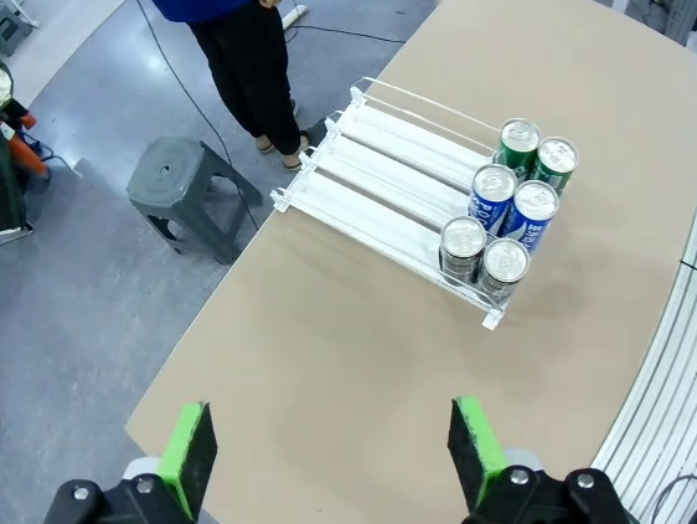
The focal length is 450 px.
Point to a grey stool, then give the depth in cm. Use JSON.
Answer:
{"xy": [189, 191], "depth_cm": 132.0}

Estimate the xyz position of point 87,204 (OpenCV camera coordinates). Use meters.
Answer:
(-1.261, -0.285, 1.901)

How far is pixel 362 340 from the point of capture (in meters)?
0.61

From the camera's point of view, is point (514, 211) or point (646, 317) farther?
point (646, 317)

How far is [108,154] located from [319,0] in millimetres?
1358

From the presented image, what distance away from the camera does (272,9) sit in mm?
1085

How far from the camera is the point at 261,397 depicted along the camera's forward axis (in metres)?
0.60

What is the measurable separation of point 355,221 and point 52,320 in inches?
68.06

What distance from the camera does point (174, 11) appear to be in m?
0.99

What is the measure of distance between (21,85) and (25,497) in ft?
9.11

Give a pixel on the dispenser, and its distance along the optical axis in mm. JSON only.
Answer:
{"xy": [387, 185], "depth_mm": 673}

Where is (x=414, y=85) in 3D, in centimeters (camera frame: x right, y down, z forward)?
(11.7, -30.7, 73.3)

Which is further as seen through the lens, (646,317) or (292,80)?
(292,80)

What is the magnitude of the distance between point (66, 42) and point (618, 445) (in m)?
3.70

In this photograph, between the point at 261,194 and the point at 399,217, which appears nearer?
the point at 399,217

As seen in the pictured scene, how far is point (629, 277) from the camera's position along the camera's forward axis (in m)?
0.57

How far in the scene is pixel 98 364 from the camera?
5.243 feet

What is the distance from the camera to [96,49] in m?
2.39

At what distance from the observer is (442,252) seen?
1.710ft
